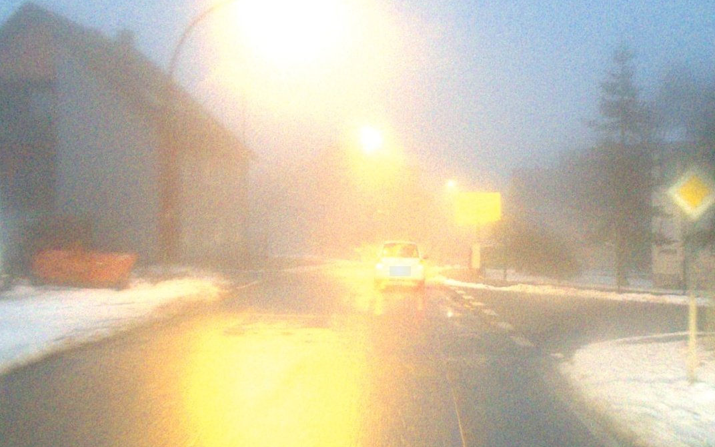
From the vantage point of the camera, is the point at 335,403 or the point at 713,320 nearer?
the point at 335,403

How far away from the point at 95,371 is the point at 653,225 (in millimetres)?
6271

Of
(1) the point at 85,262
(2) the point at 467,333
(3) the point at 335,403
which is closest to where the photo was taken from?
(3) the point at 335,403

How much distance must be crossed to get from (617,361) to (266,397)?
203 inches

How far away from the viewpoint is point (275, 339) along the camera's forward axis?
16153mm

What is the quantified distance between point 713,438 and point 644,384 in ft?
9.19

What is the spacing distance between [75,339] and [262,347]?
2.62 metres

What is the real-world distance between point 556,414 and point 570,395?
4.46 feet

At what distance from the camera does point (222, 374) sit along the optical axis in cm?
1192

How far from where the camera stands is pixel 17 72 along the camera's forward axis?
48839mm

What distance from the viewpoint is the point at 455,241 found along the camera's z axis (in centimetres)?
6809

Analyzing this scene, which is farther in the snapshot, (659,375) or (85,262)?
(85,262)

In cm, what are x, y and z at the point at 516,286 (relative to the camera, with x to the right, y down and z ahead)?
(509, 193, 3424)

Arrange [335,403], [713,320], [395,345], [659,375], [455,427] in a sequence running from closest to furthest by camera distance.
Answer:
[455,427] < [335,403] < [659,375] < [713,320] < [395,345]

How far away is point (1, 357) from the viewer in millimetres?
13210

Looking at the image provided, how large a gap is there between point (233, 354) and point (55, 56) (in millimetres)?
37788

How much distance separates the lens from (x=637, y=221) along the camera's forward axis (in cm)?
1069

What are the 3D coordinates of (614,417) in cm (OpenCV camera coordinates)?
(221, 159, 911)

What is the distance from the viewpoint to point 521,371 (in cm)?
1274

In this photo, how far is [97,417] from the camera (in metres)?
9.07

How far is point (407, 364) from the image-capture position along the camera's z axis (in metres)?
13.5

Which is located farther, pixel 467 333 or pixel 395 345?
pixel 467 333

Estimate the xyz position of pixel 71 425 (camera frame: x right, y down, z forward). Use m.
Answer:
(-2.27, 1.53, 8.74)
